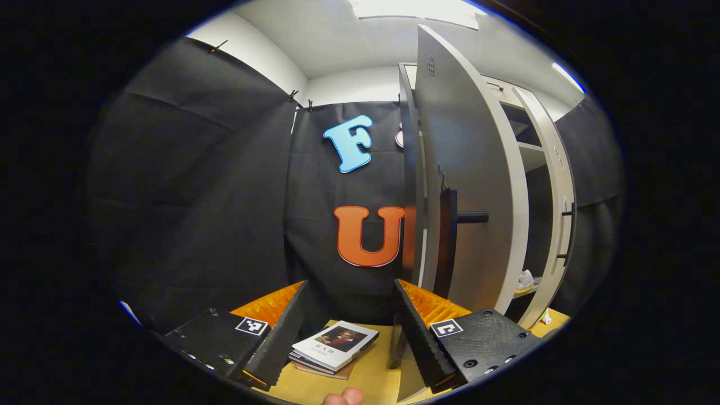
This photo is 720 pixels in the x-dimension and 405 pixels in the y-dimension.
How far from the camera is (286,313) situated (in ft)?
0.284

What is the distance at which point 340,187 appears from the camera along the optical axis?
89.0 cm

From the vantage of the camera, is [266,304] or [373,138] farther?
[373,138]

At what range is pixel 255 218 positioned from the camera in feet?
2.125

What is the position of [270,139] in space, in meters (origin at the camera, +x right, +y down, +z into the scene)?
(-0.423, -0.353, 0.730)

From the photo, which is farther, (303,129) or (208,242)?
(303,129)

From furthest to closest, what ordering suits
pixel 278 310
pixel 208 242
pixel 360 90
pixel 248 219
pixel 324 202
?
pixel 360 90 > pixel 324 202 > pixel 248 219 > pixel 208 242 > pixel 278 310

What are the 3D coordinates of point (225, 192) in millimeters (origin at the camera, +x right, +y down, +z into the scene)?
(-482, -51, 519)

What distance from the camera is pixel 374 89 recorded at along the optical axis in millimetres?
1482

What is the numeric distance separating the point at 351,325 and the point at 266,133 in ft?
3.312

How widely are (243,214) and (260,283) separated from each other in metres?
0.335

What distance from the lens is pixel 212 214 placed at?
461 mm

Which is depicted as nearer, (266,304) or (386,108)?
(266,304)

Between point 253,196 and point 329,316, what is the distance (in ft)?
2.503

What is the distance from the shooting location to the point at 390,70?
57.99 inches

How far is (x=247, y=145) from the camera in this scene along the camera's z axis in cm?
60.4

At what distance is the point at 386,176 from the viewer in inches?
35.00

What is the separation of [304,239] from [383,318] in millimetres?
607

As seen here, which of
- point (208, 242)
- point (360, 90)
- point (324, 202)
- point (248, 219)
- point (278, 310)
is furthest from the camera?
point (360, 90)

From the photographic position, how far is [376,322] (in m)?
0.735

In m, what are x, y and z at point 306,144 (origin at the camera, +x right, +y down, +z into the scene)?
(-0.293, -0.380, 0.917)

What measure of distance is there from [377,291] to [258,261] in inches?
22.15

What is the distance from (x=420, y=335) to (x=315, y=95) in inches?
87.76
